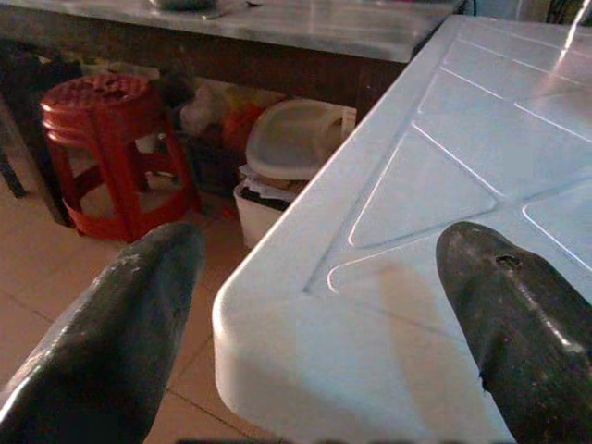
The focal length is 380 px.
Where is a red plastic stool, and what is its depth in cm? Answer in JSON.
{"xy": [97, 115], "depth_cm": 85.8}
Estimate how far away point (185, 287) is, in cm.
9.0
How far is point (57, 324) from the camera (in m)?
0.061
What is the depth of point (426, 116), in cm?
26.9
